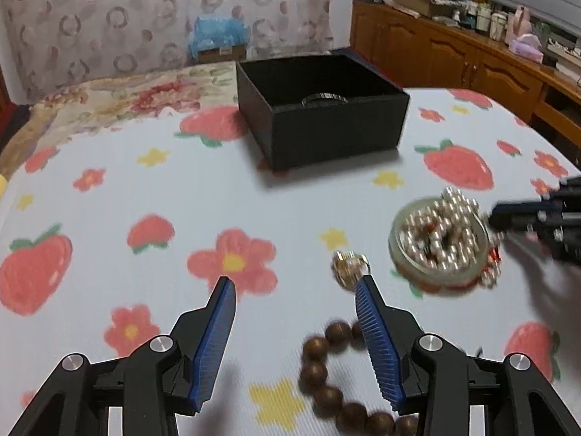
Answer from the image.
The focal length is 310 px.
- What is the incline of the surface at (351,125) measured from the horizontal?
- 89 degrees
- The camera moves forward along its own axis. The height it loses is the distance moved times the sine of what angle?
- 46 degrees
